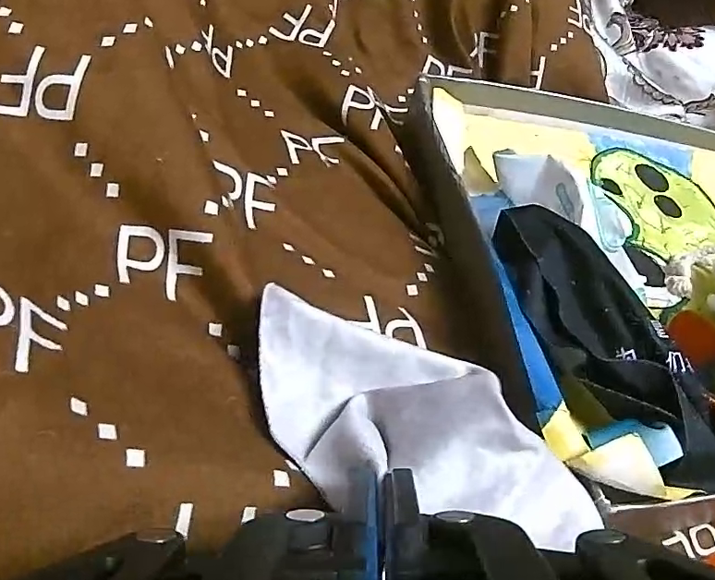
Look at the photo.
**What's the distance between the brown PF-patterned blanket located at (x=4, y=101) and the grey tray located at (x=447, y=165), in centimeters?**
18.9 cm.

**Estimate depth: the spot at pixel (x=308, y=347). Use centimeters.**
19.4 cm.

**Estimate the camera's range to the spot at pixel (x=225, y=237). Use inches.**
8.8 in.

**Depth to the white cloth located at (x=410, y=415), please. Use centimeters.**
17.4 cm.

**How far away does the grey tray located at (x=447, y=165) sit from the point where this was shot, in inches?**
12.1 in.

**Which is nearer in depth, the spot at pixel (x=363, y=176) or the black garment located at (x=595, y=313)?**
The black garment located at (x=595, y=313).

